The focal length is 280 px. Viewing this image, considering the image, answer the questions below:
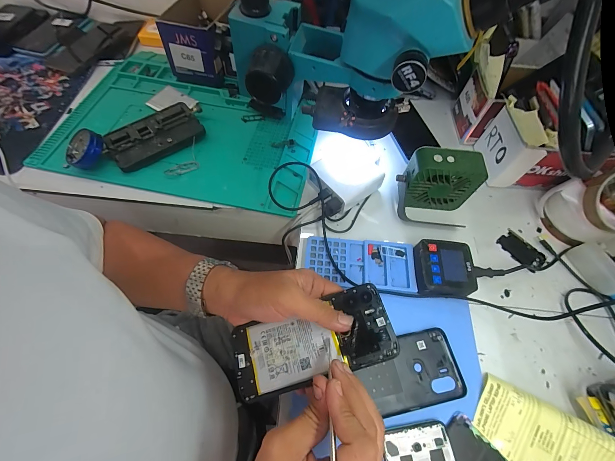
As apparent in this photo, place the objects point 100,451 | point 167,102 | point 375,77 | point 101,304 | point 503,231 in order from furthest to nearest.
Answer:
point 167,102 > point 503,231 > point 375,77 > point 101,304 > point 100,451

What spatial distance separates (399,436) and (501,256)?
0.949ft

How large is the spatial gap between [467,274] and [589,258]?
200 mm

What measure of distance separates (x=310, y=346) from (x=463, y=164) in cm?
30.1

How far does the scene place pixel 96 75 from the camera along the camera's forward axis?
0.561 meters

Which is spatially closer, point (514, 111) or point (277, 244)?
point (514, 111)

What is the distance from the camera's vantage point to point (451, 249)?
0.372 metres

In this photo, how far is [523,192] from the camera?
1.548 ft

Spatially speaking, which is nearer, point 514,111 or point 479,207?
point 514,111

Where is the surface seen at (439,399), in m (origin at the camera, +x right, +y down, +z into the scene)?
(0.148, 0.191, 0.311)

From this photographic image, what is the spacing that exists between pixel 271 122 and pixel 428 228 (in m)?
0.334

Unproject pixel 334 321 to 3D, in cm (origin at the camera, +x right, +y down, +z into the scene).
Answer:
(2.5, 8.4, 25.6)

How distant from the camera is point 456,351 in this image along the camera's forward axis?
0.338m

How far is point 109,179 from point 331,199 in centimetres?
35.2

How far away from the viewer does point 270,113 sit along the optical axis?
520 mm

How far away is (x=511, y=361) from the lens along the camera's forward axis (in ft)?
1.131

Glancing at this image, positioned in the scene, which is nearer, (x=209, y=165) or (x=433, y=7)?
(x=433, y=7)

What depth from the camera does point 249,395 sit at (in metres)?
0.269

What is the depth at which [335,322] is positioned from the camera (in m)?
0.256

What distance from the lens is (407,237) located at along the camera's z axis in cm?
42.5

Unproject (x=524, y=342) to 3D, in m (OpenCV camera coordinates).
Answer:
(0.280, 0.145, 0.357)

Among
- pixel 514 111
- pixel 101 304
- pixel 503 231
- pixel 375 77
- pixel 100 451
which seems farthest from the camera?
pixel 503 231

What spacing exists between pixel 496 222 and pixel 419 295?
20.0cm
